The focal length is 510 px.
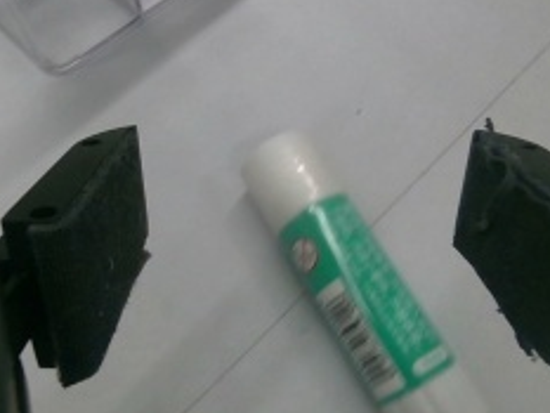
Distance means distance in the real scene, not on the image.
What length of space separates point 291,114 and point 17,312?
5.35 inches

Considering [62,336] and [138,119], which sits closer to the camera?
[62,336]

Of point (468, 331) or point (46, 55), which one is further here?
point (46, 55)

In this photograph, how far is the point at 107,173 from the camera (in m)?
0.09

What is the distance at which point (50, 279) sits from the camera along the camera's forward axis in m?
0.07

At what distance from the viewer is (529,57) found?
21.1cm

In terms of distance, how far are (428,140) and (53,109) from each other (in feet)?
0.45

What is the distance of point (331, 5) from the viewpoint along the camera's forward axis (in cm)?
21.6

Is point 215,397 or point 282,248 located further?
point 282,248

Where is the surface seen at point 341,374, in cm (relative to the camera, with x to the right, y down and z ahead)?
(2.0, 5.1, 15.4)

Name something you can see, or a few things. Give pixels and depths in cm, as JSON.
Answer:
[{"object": "glue stick", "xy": [364, 289], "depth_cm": 13.9}]

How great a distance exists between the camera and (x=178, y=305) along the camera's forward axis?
0.525 ft

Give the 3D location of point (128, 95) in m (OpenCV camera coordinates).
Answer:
(-0.055, -0.041, 0.191)

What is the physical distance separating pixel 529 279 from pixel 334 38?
0.15m

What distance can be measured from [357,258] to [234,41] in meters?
0.11

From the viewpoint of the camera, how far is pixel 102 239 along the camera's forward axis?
8.4cm

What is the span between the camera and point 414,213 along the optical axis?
0.18 metres

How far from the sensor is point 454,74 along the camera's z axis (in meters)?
0.20
